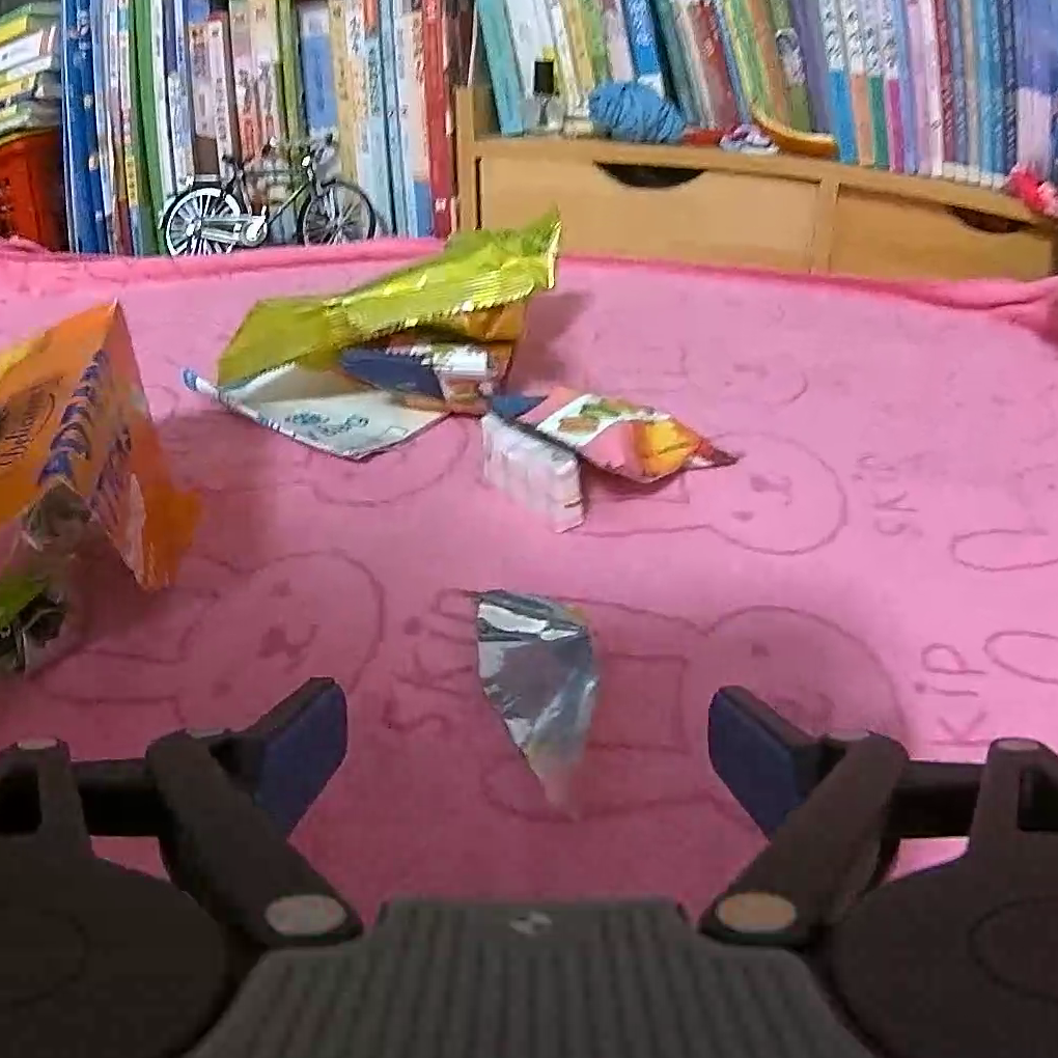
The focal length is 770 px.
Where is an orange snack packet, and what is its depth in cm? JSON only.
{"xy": [627, 442], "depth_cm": 24.1}
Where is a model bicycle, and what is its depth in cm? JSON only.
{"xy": [273, 197], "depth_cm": 53.2}
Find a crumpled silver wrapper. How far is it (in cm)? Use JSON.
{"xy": [536, 675], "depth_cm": 18.3}
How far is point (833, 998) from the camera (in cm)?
4.6
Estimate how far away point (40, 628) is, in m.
0.188
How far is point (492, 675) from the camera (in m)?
0.187
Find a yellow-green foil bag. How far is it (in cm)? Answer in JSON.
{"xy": [396, 302], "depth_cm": 25.8}
